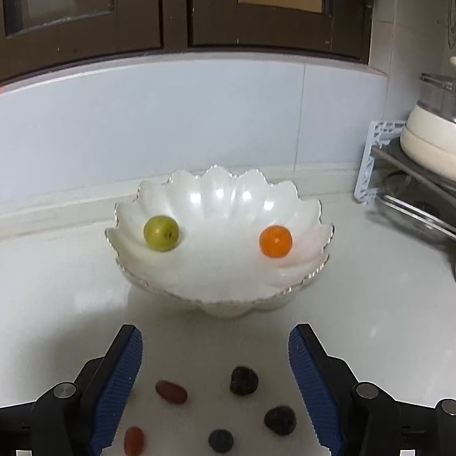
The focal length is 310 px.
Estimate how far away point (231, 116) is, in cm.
45.6
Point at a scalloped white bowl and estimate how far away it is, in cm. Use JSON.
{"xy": [226, 198], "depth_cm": 48.9}
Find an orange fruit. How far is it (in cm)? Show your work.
Pixel: (275, 242)
Edges: (258, 241), (292, 241)
Size in the image = 292 - 258 = 34 px
Real size ≈ 4.5 cm
Distance = focal length × real size / size in the image = 310 × 4.5 / 34 = 41.0 cm
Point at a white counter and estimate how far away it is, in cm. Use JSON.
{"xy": [10, 303], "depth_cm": 35.4}
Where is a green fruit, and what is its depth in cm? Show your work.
Pixel: (161, 232)
Edges: (143, 236), (180, 231)
Size in the image = √((180 - 143)² + (236 - 231)²) = 37 px
Real size ≈ 5.0 cm
Distance = focal length × real size / size in the image = 310 × 5.0 / 37 = 41.9 cm
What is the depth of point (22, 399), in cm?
25.1
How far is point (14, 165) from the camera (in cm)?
41.4
